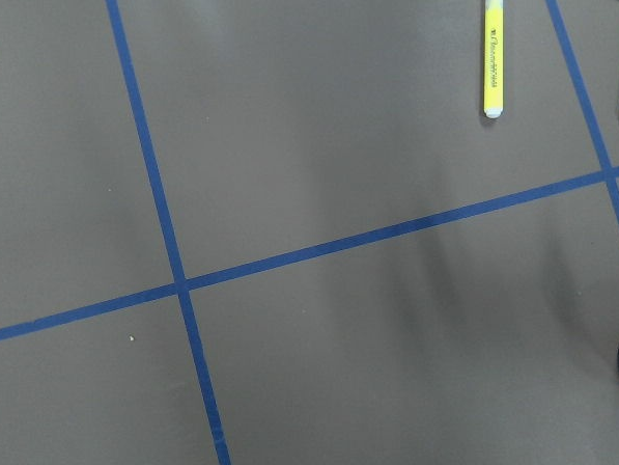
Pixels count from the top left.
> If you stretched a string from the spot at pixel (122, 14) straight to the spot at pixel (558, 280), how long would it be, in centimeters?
46.5 centimeters.
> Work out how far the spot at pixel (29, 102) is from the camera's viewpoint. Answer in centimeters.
43.9 centimeters.
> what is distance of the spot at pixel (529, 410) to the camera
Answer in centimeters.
42.0 centimeters.
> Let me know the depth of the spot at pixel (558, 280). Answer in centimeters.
42.9 centimeters.
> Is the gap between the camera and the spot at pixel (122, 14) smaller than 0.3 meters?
No.
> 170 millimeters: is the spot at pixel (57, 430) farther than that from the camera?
Yes.
